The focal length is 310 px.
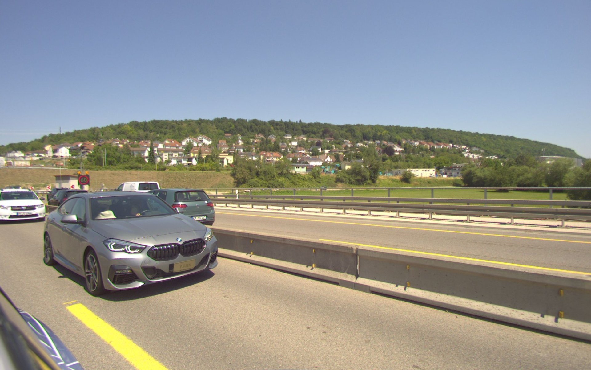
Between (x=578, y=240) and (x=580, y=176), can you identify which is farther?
(x=580, y=176)

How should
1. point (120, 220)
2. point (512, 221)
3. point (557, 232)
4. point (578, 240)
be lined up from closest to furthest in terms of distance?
point (120, 220) → point (578, 240) → point (557, 232) → point (512, 221)

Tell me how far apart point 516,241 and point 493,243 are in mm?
779

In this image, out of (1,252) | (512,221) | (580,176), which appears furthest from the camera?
(580,176)

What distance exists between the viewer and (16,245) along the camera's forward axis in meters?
8.23

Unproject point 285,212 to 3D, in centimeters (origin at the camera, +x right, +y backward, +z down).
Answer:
(-31, -1683, 151)

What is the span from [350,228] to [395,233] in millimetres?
1710

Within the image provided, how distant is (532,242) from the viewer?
25.4ft

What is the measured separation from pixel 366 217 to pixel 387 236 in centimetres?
474

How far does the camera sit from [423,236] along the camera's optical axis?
8.82 metres

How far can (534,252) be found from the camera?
656 centimetres

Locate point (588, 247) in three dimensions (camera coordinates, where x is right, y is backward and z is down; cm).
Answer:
(685, -706, 141)

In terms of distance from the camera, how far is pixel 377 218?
13142 millimetres

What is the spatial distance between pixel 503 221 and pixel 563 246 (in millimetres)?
4137

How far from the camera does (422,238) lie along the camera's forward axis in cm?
841

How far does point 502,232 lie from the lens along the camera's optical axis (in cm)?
938

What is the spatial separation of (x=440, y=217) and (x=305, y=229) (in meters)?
5.92

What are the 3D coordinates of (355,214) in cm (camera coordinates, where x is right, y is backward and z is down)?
(306, -1463, 142)

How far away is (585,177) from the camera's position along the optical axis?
40.6 meters

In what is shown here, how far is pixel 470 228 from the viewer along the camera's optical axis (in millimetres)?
10371

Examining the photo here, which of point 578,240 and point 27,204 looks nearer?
point 578,240

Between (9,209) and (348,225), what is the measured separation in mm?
15267

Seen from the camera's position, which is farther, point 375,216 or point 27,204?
point 27,204
